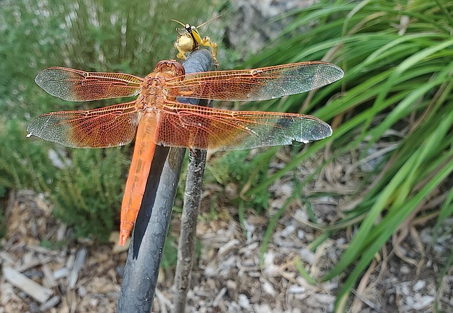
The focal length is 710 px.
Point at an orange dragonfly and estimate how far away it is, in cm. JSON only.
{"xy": [176, 115], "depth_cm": 19.0}
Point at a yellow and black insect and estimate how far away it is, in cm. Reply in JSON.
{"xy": [193, 40], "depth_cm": 18.6}
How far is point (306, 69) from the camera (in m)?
0.196
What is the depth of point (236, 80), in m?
0.200
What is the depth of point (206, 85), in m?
0.194
